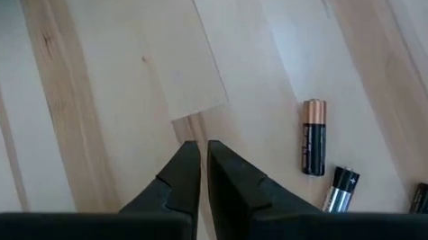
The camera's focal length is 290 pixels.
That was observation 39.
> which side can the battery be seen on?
right
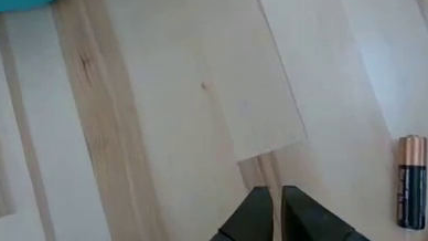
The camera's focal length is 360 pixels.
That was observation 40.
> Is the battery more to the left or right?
right
